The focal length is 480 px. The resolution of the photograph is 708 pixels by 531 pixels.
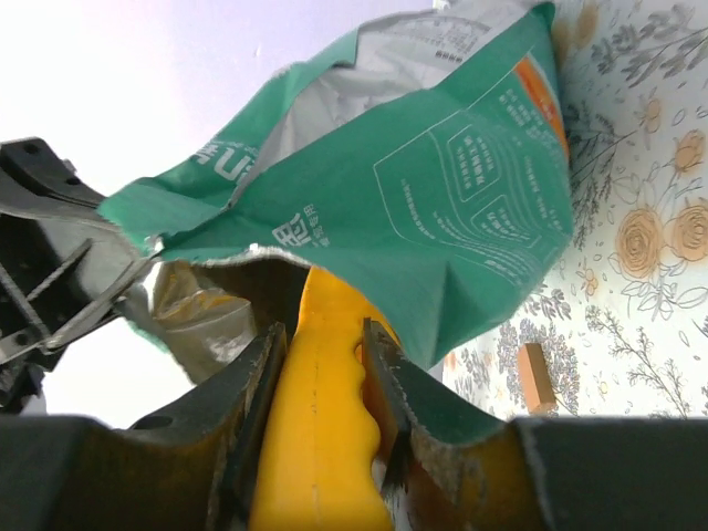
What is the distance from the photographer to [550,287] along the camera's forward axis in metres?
0.378

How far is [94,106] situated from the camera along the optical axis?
2.215 feet

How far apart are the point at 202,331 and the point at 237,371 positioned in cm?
12.7

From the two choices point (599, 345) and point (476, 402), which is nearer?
point (599, 345)

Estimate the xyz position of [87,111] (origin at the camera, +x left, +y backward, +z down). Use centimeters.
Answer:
(39.0, -67.6, -22.6)

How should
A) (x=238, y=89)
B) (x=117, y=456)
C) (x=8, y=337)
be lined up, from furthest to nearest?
(x=238, y=89), (x=8, y=337), (x=117, y=456)

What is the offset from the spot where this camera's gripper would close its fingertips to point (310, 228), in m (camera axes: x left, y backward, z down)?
(0.006, -0.024, -0.033)

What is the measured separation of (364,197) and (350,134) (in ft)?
0.091

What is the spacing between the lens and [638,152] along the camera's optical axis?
27.6 centimetres

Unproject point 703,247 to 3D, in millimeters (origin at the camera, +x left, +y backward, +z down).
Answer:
(-161, -230, -8)

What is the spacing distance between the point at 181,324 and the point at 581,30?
12.89 inches

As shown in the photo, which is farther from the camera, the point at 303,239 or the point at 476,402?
the point at 476,402

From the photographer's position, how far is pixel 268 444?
0.086 m

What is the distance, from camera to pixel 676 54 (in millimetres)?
249

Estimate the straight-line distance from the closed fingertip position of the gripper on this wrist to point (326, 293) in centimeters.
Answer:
1.9

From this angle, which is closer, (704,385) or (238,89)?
(704,385)

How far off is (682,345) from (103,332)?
771 mm

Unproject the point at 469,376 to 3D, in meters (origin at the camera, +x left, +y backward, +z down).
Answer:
(-0.136, -0.578, 0.133)

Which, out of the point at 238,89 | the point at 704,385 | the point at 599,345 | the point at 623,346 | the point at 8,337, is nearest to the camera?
the point at 8,337

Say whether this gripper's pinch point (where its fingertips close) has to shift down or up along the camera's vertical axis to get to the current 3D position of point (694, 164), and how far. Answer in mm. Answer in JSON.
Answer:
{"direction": "up", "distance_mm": 68}

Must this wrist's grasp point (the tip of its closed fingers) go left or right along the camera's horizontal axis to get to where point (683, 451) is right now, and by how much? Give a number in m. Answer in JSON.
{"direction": "right", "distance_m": 0.032}

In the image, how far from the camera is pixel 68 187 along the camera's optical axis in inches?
8.63

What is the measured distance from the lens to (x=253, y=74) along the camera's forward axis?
0.677 metres

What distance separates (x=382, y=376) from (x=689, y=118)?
0.231 m

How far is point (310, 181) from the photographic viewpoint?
0.180 meters

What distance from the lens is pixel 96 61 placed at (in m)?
0.661

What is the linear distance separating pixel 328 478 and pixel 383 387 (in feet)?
0.071
